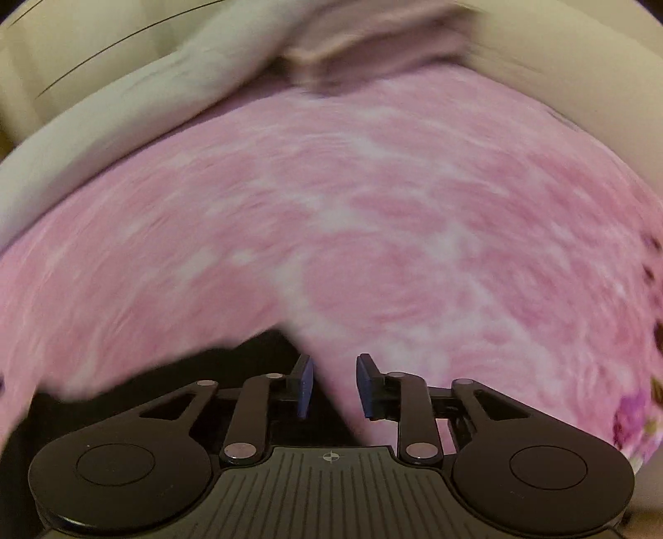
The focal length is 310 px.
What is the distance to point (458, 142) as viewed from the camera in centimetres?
40.4

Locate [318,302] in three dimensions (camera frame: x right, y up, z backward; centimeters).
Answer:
(-1.1, -1.3, -28.0)

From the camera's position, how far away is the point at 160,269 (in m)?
0.332

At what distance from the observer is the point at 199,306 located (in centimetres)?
29.4

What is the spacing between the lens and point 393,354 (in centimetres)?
24.3

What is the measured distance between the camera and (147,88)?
19.28 inches

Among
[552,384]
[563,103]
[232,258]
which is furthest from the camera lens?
[563,103]

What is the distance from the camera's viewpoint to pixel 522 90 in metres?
0.483

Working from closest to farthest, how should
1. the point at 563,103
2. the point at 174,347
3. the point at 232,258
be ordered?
1. the point at 174,347
2. the point at 232,258
3. the point at 563,103

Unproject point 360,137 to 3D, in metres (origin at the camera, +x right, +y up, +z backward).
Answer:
(0.046, 0.228, -0.432)

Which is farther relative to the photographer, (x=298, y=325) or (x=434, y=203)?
(x=434, y=203)

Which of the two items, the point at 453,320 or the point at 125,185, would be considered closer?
the point at 453,320

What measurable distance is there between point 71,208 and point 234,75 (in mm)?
429

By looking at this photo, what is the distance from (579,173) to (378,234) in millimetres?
357

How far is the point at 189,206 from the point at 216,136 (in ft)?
0.626

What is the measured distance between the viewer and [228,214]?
367 millimetres

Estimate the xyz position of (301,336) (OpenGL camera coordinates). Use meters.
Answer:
(-0.025, -0.042, -0.263)

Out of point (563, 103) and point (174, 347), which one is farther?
point (563, 103)

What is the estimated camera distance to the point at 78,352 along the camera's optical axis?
28.0 centimetres

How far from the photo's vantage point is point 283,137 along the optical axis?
457 mm

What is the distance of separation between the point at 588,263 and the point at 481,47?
2.011ft

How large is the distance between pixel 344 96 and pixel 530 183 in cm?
38.4

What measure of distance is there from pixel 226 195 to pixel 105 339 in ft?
0.801
